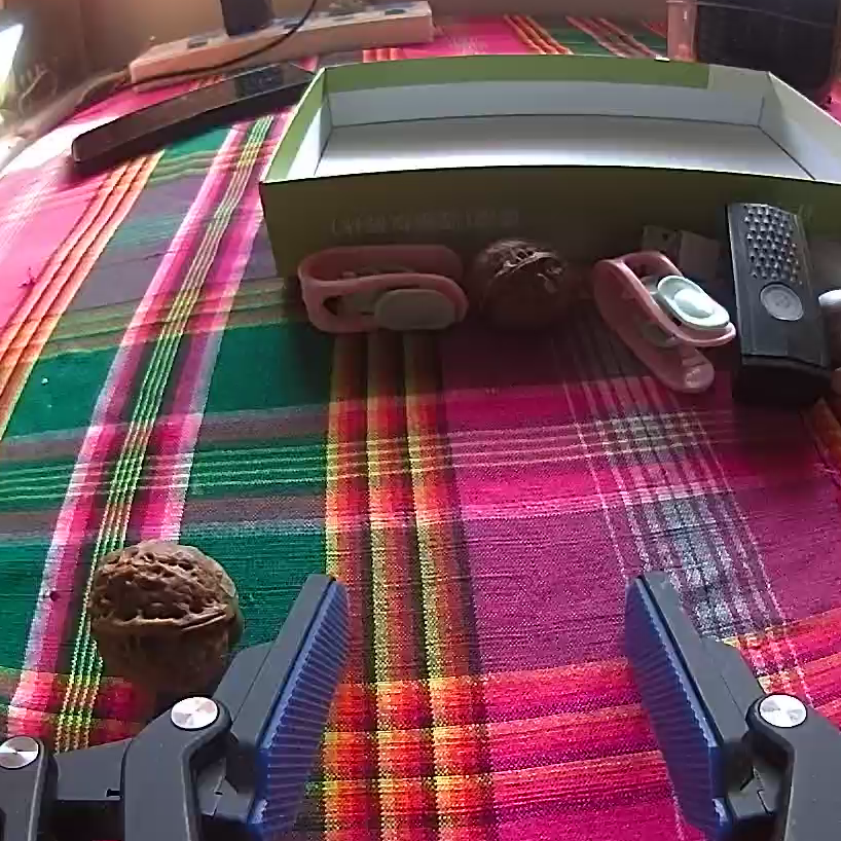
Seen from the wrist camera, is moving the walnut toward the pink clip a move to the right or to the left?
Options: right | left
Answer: left
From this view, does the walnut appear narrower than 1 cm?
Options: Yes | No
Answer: No
